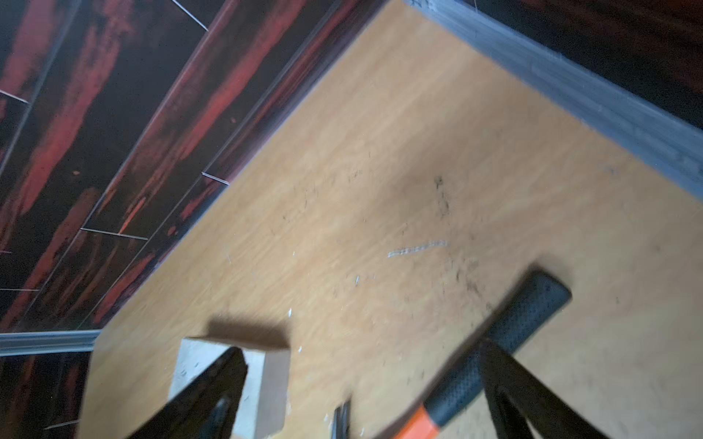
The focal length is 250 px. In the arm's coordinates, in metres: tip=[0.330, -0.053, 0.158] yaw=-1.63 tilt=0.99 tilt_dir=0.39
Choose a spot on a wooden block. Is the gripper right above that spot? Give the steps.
Wooden block: pixel (260, 419)
Spot straight below the gripper: (453, 341)
Error right in the picture ≈ -0.202 m
Error up in the picture ≈ -0.078 m
Picture right, in the arm's axes = (cos(yaw), sin(yaw)) = (cos(-1.63), sin(-1.63)) = (-0.059, -0.998)
Picture up, in the arm's axes = (-sin(yaw), cos(yaw)) = (0.998, -0.059)
Move = error right × picture right + error up × picture up = -0.202 × (-0.059, -0.998) + (-0.078) × (0.998, -0.059) = (-0.066, 0.206) m
Goal = tip + move = (0.330, -0.053) + (-0.066, 0.206) = (0.264, 0.153) m
Distance to move = √((-0.066)² + 0.206²) = 0.216 m
Lined up (within 0.02 m)? 0.216 ≥ 0.02, so no
